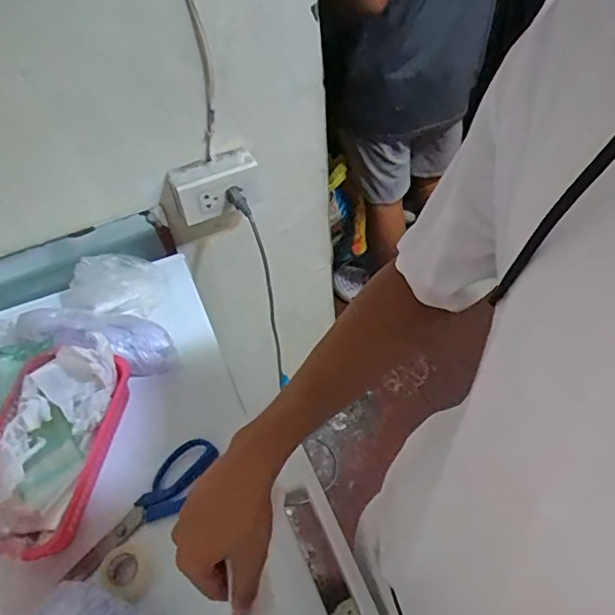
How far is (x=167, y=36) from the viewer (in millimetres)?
669

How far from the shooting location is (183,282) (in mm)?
770

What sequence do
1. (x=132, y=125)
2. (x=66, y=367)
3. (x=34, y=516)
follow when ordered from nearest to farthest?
1. (x=34, y=516)
2. (x=66, y=367)
3. (x=132, y=125)

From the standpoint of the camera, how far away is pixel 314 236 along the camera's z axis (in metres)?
0.973

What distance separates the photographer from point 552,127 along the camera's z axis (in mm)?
256

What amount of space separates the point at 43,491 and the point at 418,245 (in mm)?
452

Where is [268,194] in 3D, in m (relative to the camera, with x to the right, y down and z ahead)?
(-0.061, -0.176, 0.817)

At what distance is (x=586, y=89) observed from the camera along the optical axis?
236 millimetres

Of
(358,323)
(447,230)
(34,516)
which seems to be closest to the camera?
(447,230)

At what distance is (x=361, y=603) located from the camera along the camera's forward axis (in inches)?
19.67

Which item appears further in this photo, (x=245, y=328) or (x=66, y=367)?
(x=245, y=328)

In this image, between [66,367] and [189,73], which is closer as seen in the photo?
[66,367]

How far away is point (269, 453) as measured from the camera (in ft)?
1.362

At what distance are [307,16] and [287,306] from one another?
52.6cm

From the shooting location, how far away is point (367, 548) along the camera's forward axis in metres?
0.552

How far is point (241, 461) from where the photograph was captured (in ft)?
1.370

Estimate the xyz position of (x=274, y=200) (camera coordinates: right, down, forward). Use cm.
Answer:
(-5.3, -17.1, 83.8)

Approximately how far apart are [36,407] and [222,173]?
38.0cm

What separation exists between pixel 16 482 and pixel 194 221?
0.404m

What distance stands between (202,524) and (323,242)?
2.205 ft

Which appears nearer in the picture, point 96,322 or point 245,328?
point 96,322

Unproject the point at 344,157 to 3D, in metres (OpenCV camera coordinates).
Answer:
(0.097, -0.398, 1.388)

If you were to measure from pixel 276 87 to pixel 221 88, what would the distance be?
0.265 feet
